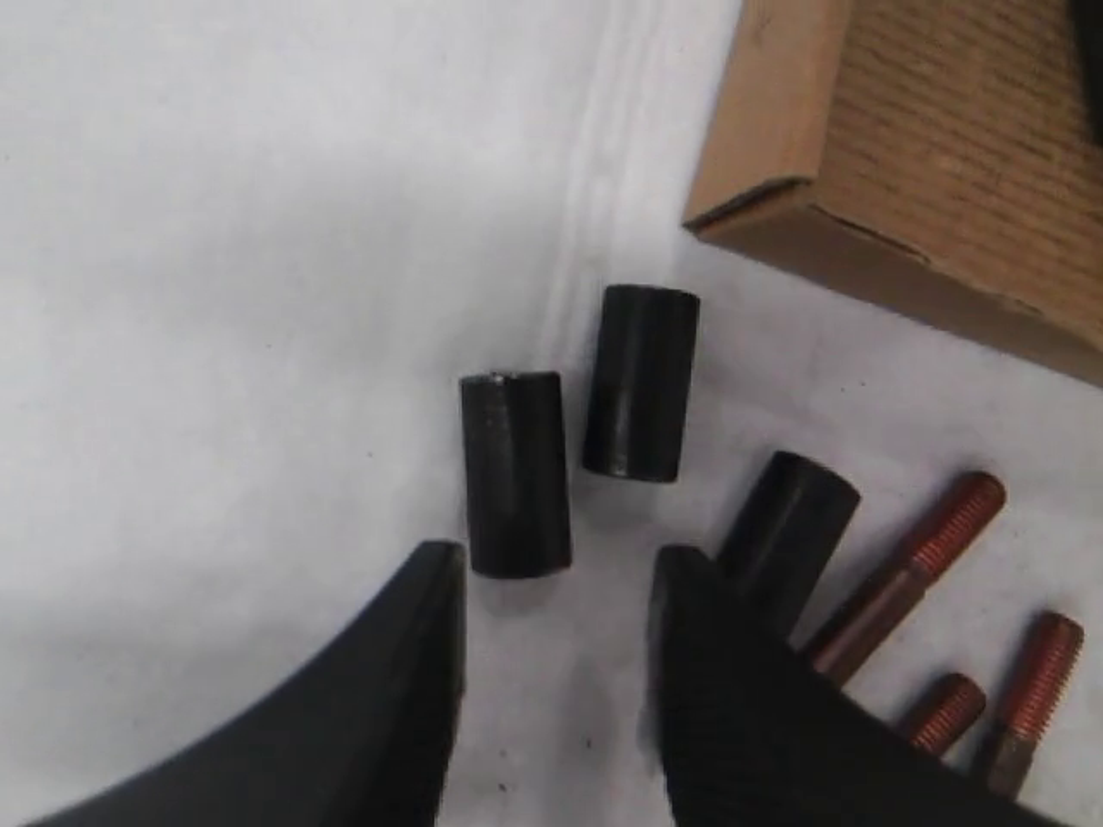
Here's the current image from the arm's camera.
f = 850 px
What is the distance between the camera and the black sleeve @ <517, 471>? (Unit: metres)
0.141 m
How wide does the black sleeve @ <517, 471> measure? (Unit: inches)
0.7 in
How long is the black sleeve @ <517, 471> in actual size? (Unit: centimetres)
3.4 cm
